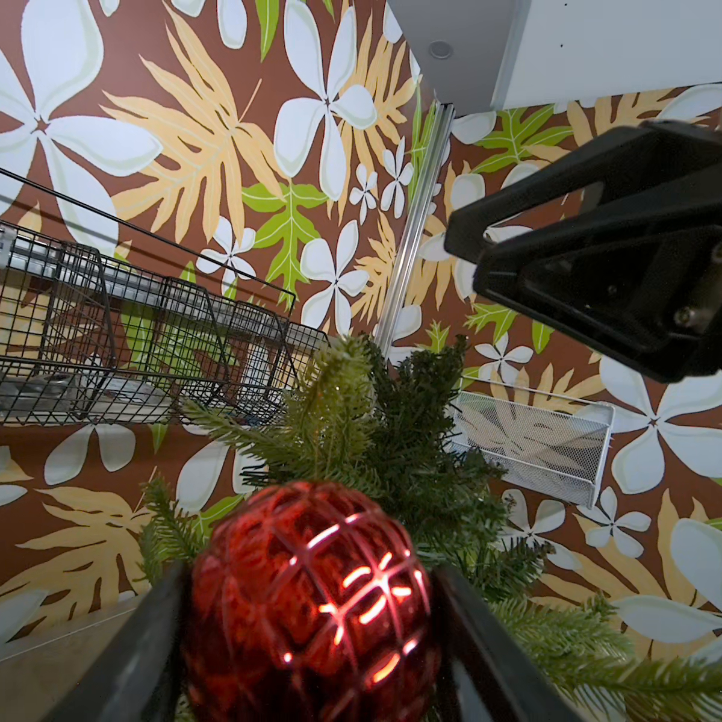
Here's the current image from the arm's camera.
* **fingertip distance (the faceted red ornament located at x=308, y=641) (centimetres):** 3.1
